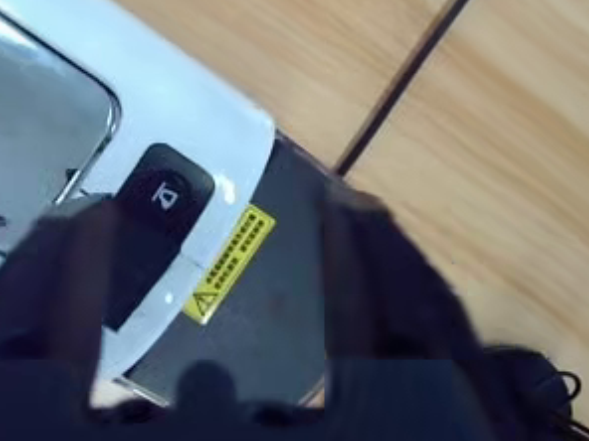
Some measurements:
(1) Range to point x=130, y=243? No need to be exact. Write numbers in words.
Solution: One hundred forty-two millimetres
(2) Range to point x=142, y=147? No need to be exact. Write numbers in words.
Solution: One hundred forty-three millimetres
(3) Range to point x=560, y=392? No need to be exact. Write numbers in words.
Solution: Four hundred thirty-four millimetres
